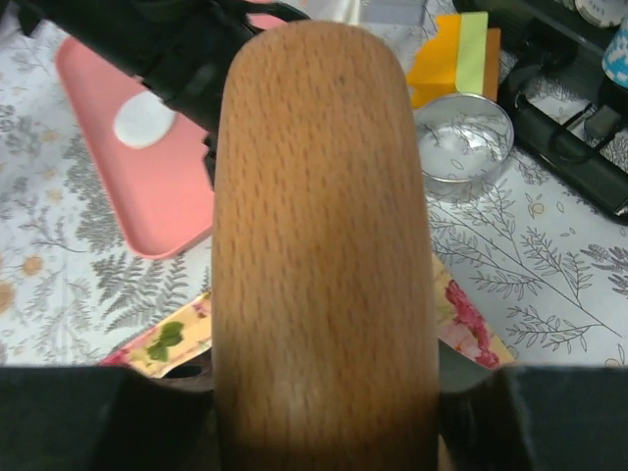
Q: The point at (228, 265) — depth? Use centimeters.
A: It's about 5.7 cm away.
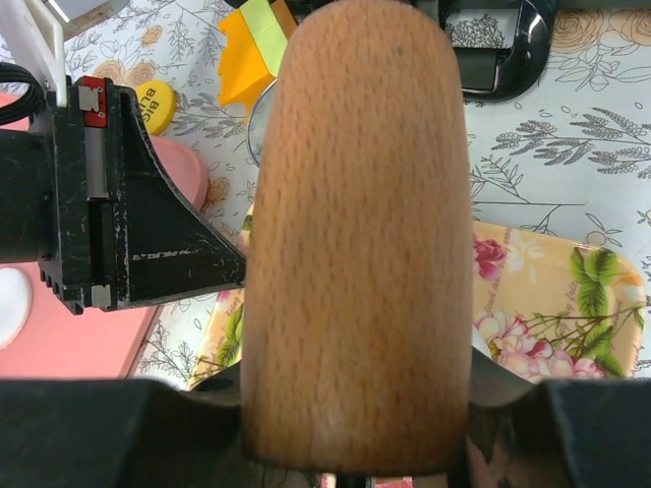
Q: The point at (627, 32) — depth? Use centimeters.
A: It's about 22.0 cm away.
